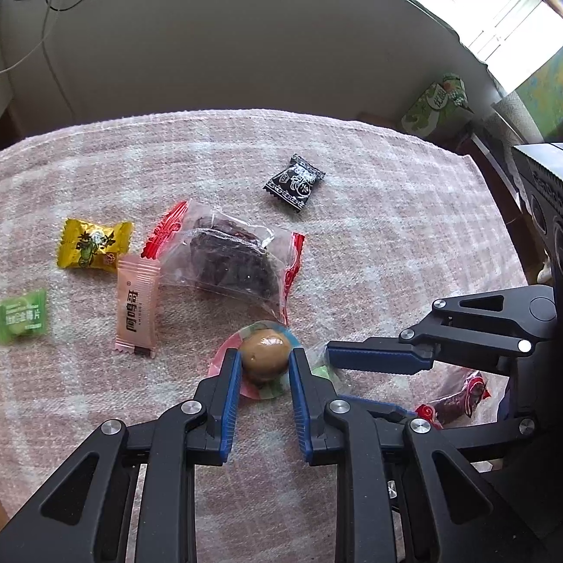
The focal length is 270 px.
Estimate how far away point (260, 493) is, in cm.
11.3
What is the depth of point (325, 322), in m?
0.155
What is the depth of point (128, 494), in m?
0.052
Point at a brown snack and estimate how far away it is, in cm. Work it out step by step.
Location: (266, 351)
Edges: (261, 330), (271, 380)
Span in the image = sqrt((271 - 261)^2 + (380 - 330)^2) = 51 px
Physical span: about 2.5 cm
Depth = focal length * physical span / span in the image = 270 * 2.5 / 51 = 13.2 cm
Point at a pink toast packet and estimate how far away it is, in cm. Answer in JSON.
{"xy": [139, 274], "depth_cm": 11.2}
